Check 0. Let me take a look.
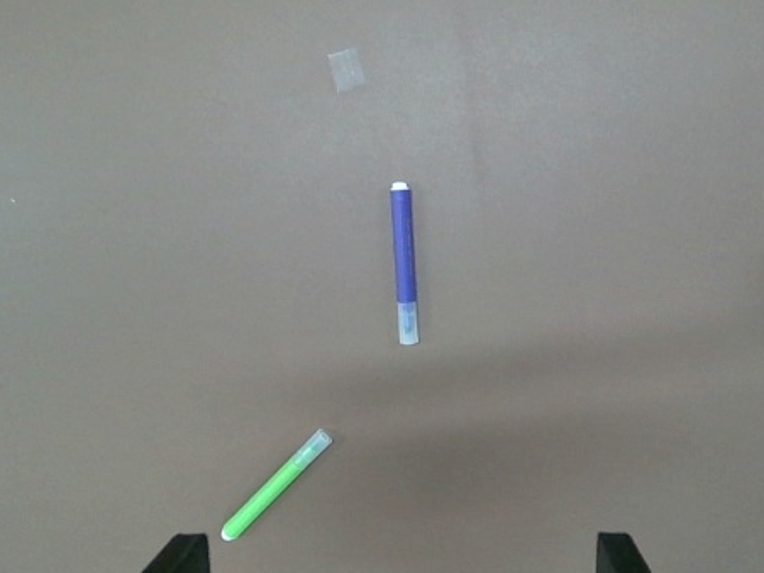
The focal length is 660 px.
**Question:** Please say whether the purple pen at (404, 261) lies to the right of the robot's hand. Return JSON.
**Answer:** {"estimate": false}

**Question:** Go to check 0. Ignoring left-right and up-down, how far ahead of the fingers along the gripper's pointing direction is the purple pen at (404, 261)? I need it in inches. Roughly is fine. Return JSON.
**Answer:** {"estimate_in": 15}

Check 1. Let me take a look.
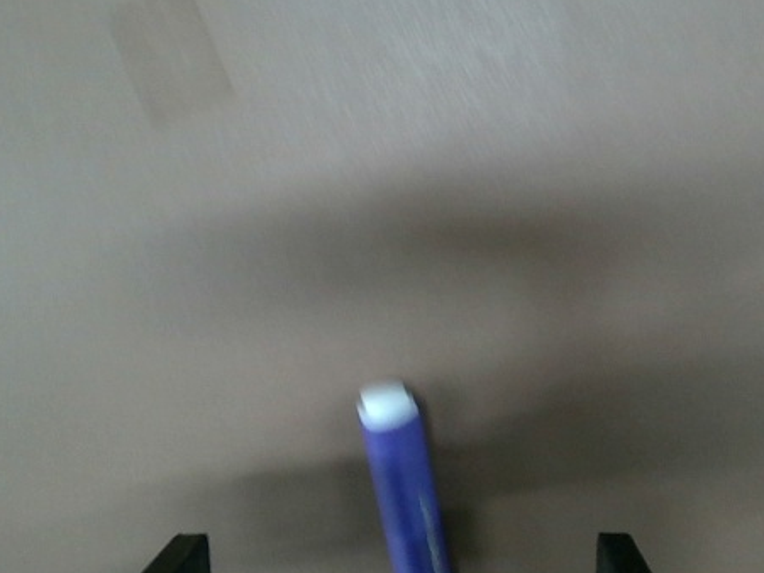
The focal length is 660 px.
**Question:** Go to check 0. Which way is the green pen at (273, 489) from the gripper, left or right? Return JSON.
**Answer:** {"estimate": "left"}

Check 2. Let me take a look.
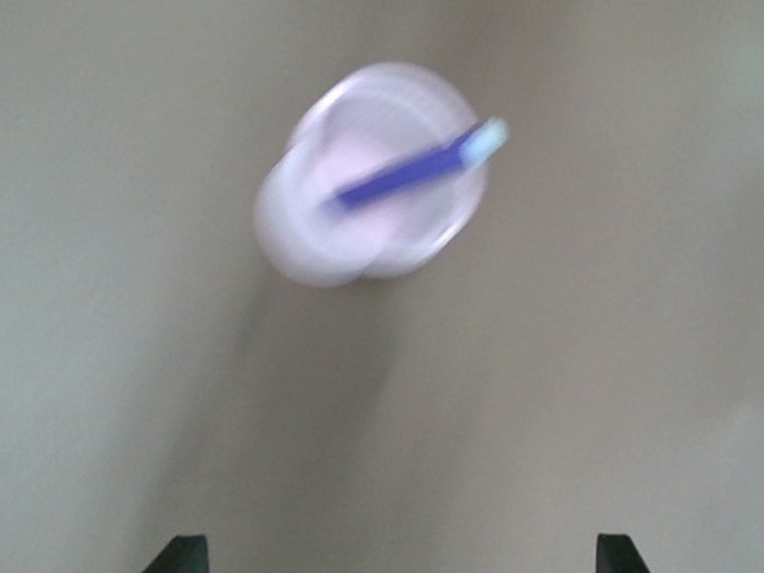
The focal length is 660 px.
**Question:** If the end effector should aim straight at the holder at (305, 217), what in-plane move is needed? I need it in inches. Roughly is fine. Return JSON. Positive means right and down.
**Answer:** {"right_in": -3, "down_in": -4}

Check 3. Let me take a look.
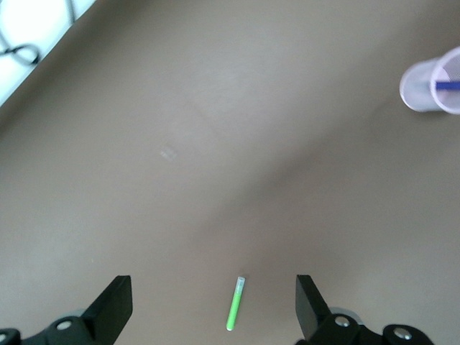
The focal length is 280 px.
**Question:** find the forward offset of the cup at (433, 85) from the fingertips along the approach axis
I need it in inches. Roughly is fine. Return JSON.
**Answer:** {"estimate_in": 11}

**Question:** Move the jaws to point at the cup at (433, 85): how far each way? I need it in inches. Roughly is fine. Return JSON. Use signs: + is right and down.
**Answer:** {"right_in": 12, "down_in": -7}

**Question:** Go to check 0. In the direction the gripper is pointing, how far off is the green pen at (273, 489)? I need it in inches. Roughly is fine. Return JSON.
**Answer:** {"estimate_in": 16}

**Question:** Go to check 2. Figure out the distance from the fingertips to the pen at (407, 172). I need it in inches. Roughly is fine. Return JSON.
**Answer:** {"estimate_in": 9}

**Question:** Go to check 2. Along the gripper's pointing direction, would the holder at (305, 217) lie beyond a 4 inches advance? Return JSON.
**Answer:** {"estimate": true}

